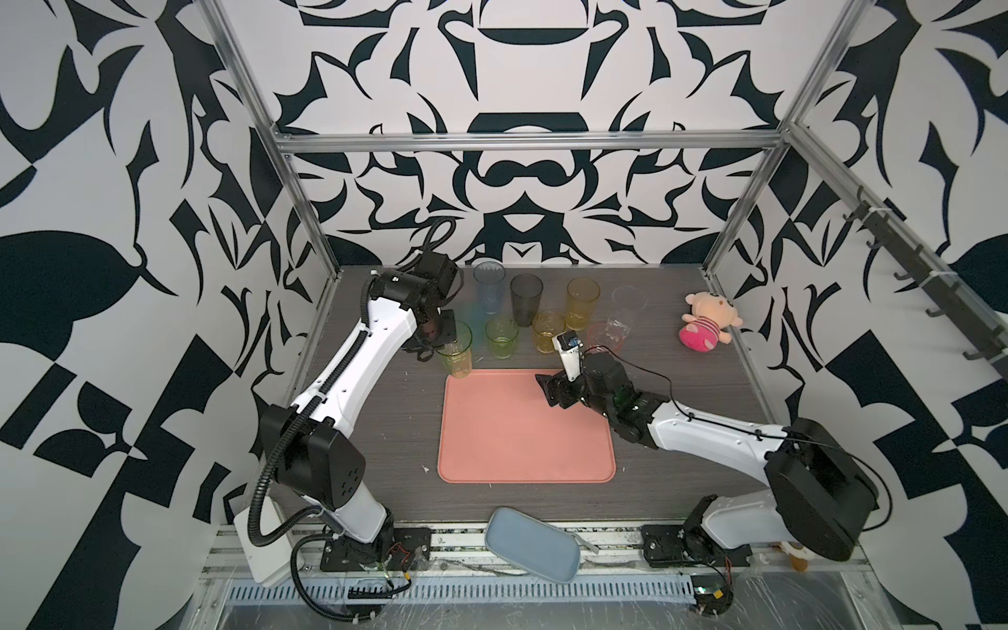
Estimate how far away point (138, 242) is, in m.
0.614
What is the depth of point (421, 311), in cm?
57.1
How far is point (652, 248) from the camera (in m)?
1.243
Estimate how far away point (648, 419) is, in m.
0.612
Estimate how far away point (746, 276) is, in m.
1.114
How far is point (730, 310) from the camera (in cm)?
104.7
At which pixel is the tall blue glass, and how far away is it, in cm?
(489, 275), 106.6 cm
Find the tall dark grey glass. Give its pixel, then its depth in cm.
(526, 290), 102.0 cm
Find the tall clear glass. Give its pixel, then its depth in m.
(627, 301), 0.982 m
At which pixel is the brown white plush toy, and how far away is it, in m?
(800, 564), 0.725 m
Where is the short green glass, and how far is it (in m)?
(500, 331), 1.051 m
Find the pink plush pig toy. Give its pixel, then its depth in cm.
(711, 317), 104.1 cm
